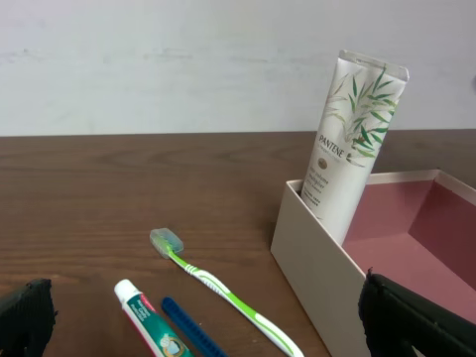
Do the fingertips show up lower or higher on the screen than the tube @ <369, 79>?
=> Lower
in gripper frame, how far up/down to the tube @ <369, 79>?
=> Up by 36 mm
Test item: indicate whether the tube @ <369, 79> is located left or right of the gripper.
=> Right
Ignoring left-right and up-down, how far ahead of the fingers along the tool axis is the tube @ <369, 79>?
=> 166 mm
